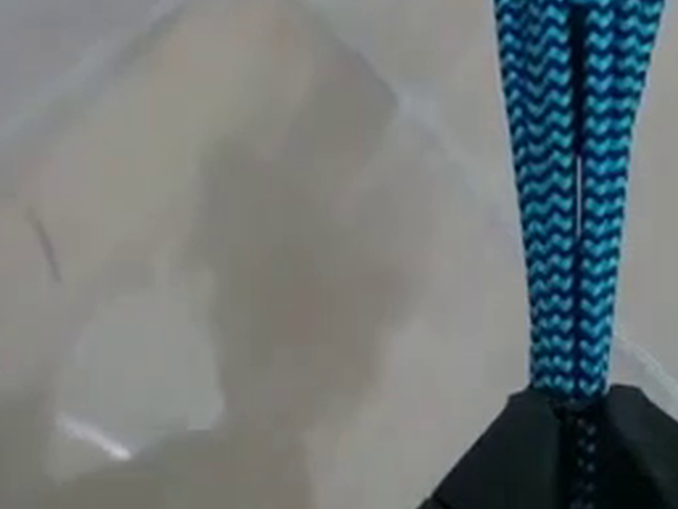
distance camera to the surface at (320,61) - 17.6cm.
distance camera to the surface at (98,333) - 14.8cm.
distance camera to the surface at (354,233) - 17.1cm.
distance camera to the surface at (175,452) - 14.9cm.
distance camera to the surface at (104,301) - 14.9cm.
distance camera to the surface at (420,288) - 17.5cm.
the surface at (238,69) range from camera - 16.9cm.
